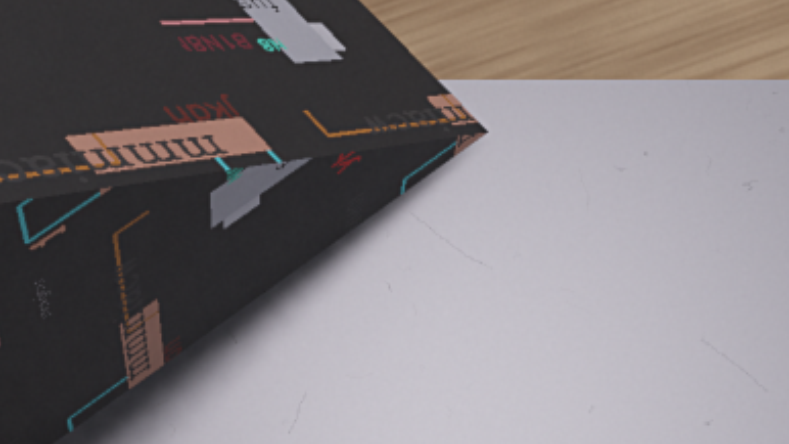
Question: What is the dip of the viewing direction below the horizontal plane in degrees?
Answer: About 61 degrees

